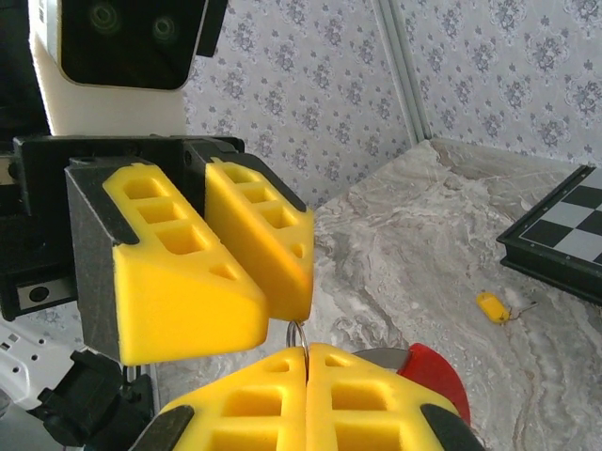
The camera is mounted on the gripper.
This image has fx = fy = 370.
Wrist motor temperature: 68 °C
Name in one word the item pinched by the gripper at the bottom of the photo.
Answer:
Ring
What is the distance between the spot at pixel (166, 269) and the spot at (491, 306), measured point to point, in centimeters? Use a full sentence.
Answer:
In the real scene, the spot at pixel (166, 269) and the spot at (491, 306) are separated by 43.4 centimetres, point to point.
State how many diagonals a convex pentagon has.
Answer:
A convex pentagon has five diagonals.
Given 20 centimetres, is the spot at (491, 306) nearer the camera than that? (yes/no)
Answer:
no
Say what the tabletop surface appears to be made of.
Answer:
Marble or a marble-look material
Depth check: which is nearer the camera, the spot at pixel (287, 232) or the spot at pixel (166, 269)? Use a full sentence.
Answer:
Between the spot at pixel (287, 232) and the spot at pixel (166, 269), the one that comes first in depth is the spot at pixel (166, 269).
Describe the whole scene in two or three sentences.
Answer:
Two robot grippers with yellow ribbed fingers meet above a grey marbled surface, with a small metal ring between them. A black and white checkered board sits at the right, near a small yellow object, and a red and grey item is partly hidden behind the lower gripper. The wall behind is covered in pale floral wallpaper.
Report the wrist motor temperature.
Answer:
68 °C
